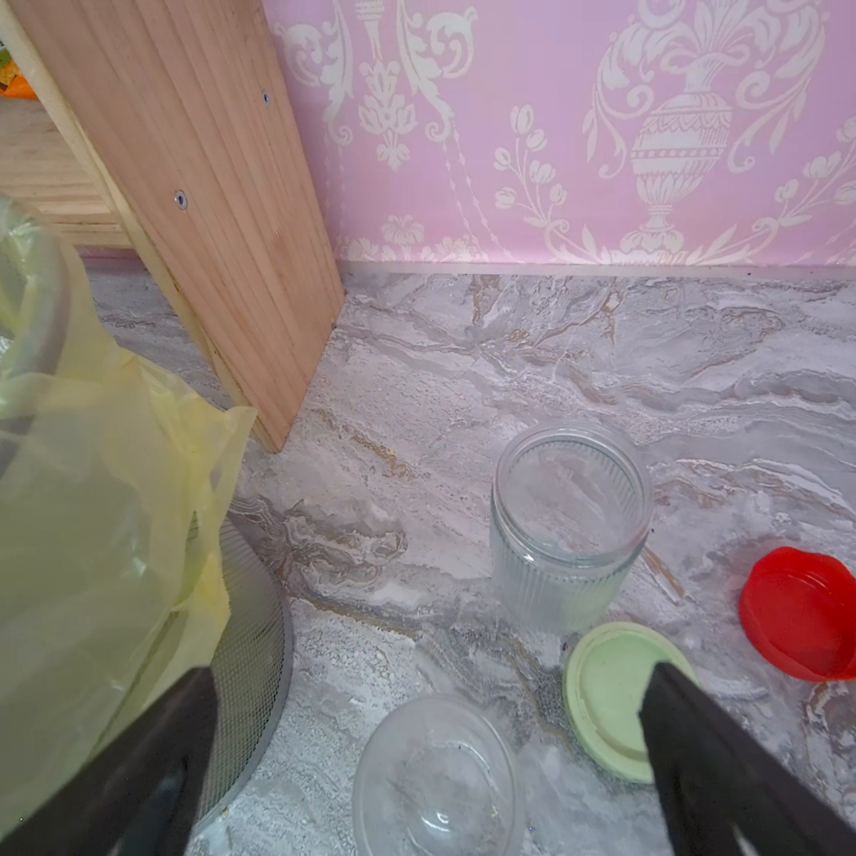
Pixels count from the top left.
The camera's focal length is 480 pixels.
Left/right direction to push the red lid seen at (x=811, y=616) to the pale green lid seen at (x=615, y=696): left.
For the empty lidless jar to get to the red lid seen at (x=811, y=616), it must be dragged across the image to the right.
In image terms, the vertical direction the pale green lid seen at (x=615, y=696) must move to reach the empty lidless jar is up.
